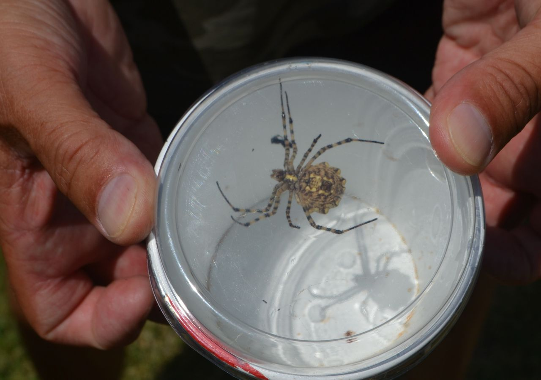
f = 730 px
Which one is farther, camera-wise: the surface at 42,293 or the surface at 241,304? Answer in a sentence.
Answer: Out of the surface at 42,293 and the surface at 241,304, the one further from the camera is the surface at 42,293.
How far into the scene is the surface at 394,150, counting from the camera? Answer in a sentence.
Answer: In camera coordinates, the surface at 394,150 has a depth of 6.8 inches.
I need the actual distance from the spider at 301,181 to the surface at 394,150, not the on-screen one. Answer in a sentence.
Answer: The 3D distance between the spider at 301,181 and the surface at 394,150 comes to 1.3 inches.
What's the distance to the spider at 301,181 from the camera position? Answer in a sentence.
Answer: The estimated depth of the spider at 301,181 from the camera is 7.8 inches.
Quick one: depth of the surface at 295,204? Answer in a sentence.
Answer: In camera coordinates, the surface at 295,204 has a depth of 7.5 inches.
